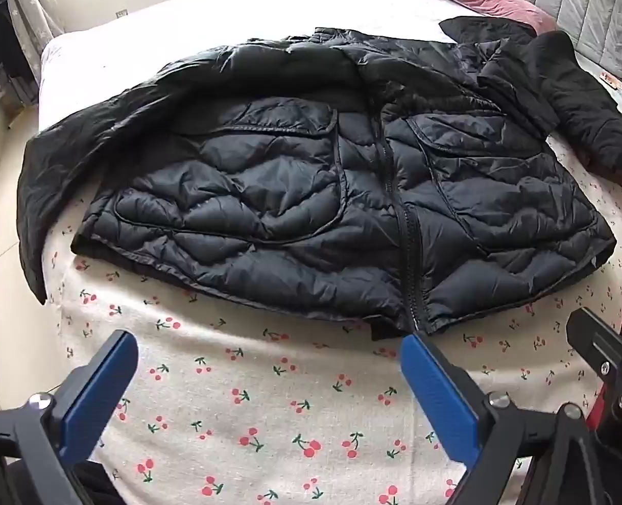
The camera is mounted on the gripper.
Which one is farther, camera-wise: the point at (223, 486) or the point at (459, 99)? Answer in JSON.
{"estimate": "point at (459, 99)"}
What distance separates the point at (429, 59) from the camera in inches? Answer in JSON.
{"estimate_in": 18.5}
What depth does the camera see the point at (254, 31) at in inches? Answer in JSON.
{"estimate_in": 21.7}
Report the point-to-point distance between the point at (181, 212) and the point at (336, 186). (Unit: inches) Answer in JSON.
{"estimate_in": 5.3}
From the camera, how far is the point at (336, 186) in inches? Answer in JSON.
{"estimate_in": 10.3}
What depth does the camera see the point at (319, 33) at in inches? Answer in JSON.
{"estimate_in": 20.8}
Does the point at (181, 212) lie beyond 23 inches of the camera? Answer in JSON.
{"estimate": false}
